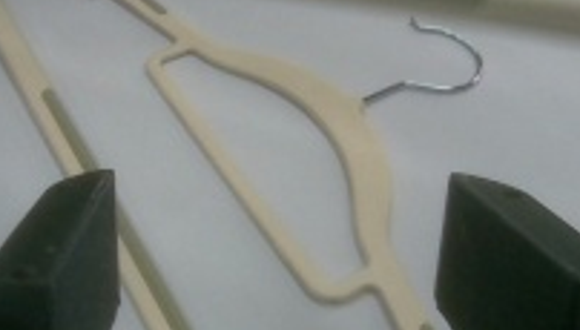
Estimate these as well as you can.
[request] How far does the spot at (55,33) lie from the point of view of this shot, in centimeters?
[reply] About 31.5 cm.
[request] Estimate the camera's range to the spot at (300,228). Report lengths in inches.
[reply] About 10.0 in.
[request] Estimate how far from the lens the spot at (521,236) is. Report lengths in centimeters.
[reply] About 8.5 cm.
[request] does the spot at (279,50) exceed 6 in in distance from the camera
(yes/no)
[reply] Yes.
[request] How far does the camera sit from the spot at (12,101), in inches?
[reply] About 11.2 in.
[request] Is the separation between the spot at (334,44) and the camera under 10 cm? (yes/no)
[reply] No.
